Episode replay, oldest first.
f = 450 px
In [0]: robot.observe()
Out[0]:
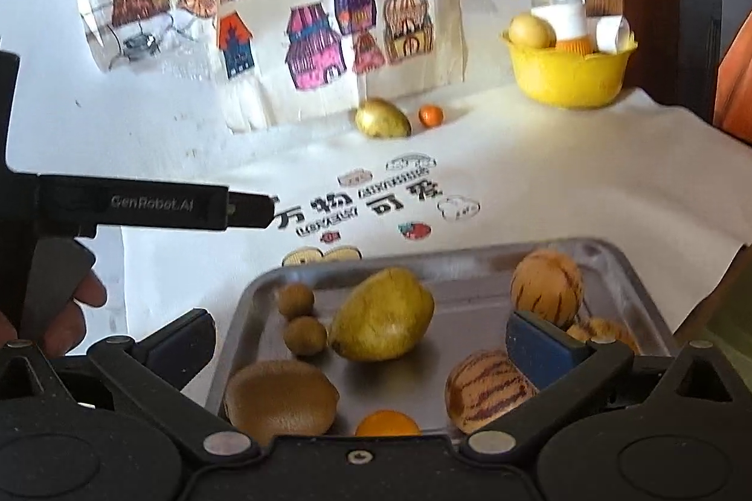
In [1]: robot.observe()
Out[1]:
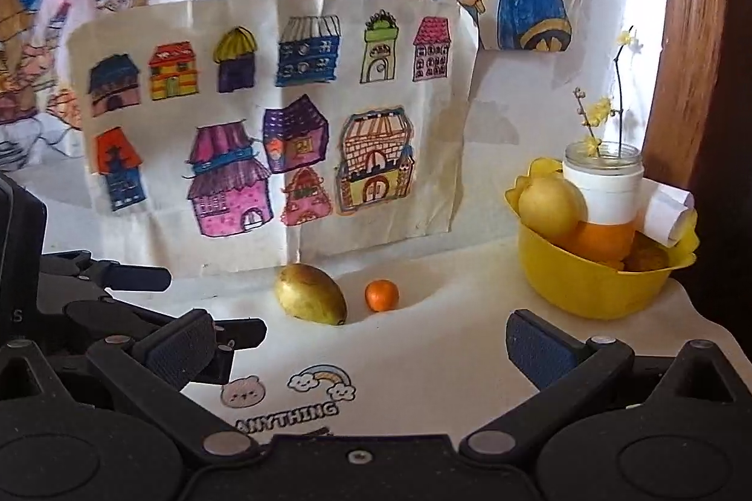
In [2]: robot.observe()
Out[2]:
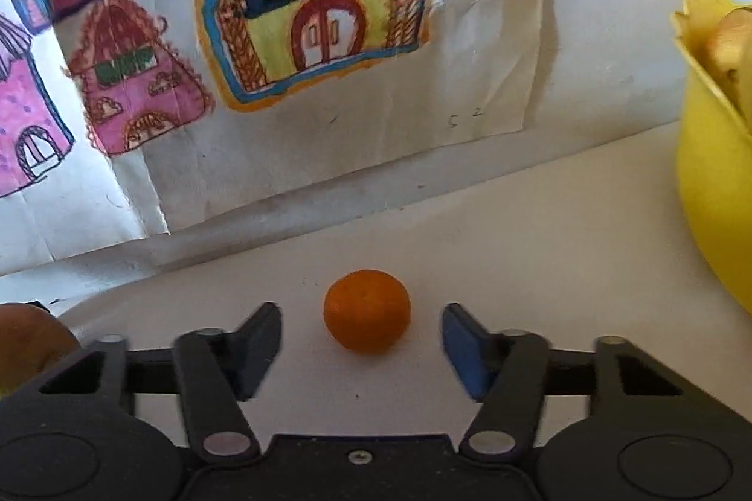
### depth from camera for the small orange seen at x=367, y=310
163 millimetres

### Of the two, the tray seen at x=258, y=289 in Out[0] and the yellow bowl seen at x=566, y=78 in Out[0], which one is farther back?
the yellow bowl

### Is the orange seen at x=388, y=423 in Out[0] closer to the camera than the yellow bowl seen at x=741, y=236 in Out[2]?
no

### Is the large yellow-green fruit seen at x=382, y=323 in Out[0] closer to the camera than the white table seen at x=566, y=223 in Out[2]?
no

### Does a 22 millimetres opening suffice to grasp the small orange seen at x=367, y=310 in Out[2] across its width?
no

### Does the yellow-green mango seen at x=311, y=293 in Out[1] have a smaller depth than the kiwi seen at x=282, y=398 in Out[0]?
no

